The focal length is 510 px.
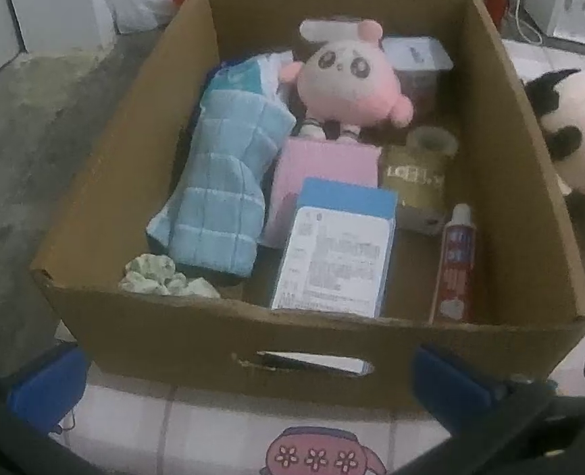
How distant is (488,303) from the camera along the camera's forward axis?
1.117ft

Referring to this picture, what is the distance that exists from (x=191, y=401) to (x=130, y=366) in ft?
0.151

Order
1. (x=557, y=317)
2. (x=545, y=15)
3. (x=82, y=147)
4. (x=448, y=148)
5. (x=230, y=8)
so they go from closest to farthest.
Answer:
1. (x=557, y=317)
2. (x=448, y=148)
3. (x=230, y=8)
4. (x=82, y=147)
5. (x=545, y=15)

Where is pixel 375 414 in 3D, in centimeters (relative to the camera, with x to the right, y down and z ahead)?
(5.5, 11.4, 30.8)

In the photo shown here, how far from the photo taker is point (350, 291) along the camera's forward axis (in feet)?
1.076

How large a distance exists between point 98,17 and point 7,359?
105.2 centimetres

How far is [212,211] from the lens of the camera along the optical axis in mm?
368

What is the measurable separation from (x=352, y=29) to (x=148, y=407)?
0.408m

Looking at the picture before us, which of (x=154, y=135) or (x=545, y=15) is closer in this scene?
(x=154, y=135)

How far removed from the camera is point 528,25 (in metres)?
1.561

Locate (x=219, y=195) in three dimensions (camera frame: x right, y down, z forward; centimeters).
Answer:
(-5.3, -3.1, 36.9)

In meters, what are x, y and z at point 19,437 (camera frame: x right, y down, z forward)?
(-0.043, 0.033, 0.068)

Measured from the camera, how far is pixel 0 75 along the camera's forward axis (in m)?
1.326

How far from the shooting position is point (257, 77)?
44.7 cm

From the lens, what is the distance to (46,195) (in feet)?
3.283

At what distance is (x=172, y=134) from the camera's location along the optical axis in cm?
41.8

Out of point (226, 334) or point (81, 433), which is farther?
point (81, 433)

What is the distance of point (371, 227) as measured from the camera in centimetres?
34.5

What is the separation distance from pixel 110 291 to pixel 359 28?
0.381 m

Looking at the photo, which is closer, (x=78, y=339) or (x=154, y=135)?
(x=78, y=339)

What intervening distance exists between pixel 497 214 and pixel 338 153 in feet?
0.469

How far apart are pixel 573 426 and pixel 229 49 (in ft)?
1.744

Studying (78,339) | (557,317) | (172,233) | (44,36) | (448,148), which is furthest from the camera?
(44,36)
